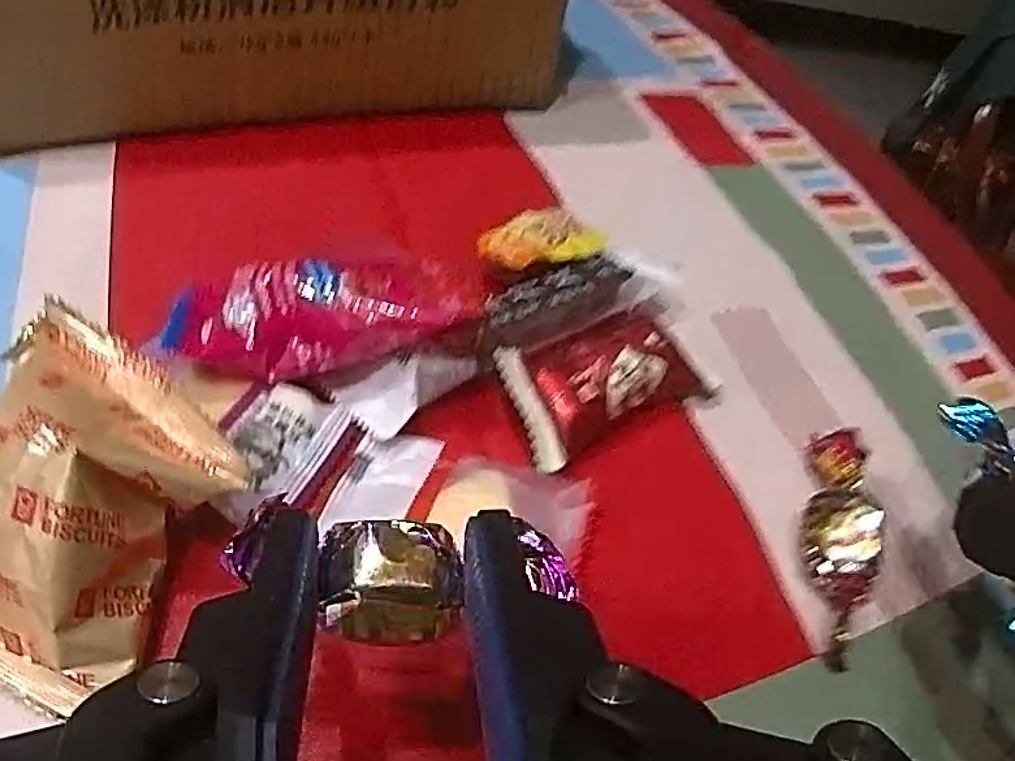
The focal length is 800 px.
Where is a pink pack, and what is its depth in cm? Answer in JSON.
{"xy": [322, 314], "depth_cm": 19.4}
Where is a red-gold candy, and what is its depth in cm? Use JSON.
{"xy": [836, 534], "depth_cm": 17.3}
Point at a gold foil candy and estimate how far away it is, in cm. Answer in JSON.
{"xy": [391, 592], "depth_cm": 11.2}
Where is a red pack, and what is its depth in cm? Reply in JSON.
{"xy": [599, 384], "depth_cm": 19.8}
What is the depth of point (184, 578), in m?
0.171
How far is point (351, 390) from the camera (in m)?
0.206
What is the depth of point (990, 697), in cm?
15.0
